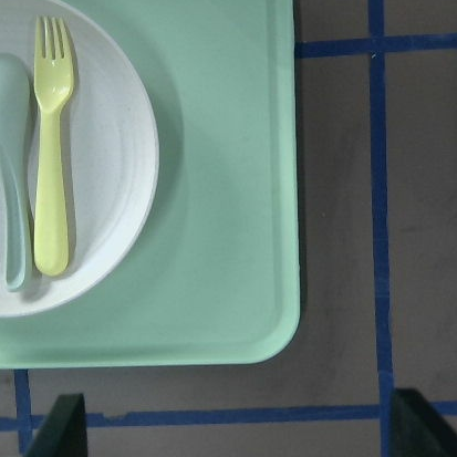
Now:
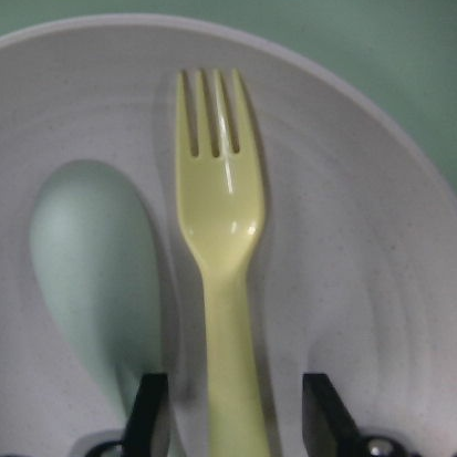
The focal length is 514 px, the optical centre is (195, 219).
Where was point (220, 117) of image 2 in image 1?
[55, 41]
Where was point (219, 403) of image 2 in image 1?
[43, 173]
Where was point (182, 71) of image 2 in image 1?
[39, 16]
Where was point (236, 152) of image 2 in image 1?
[62, 57]
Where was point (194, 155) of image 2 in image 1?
[43, 57]
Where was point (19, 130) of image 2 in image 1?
out of view
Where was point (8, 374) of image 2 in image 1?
out of view
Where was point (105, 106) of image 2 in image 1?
[4, 30]
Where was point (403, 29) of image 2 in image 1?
[147, 11]
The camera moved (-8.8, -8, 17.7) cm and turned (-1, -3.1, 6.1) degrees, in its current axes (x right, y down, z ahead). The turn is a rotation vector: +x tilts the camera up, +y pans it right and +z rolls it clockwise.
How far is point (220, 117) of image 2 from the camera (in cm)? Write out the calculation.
Same point in image 1: (55, 41)
Lens distortion: small
With the camera's turn undone = (55, 41) rotated by (1, 3.1, -6.1) degrees = (65, 48)
Disparity in x = 65 - 220 = -155 px
Pixels from centre = 65 - 195 = -130 px
Depth = (focal length * move right - pixels from centre * move ahead) / disparity = (514 * (-8.8) - (-130) * 17.7) / (-155) = (-4523.2 - (-2301)) / (-155) = -2222.2 / (-155) = 14.3 cm
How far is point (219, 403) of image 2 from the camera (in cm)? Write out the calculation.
Same point in image 1: (43, 173)
Lens distortion: small
With the camera's turn undone = (43, 173) rotated by (1, 3.1, -6.1) degrees = (68, 179)
Disparity in y = 179 - 403 = -224 px
Pixels from centre = 179 - 219 = -40 px
Depth = (focal length * move down - pixels from centre * move ahead) / disparity = (514 * (-8) - (-40) * 17.7) / (-224) = (-4112 - (-708)) / (-224) = -3404 / (-224) = 15.2 cm
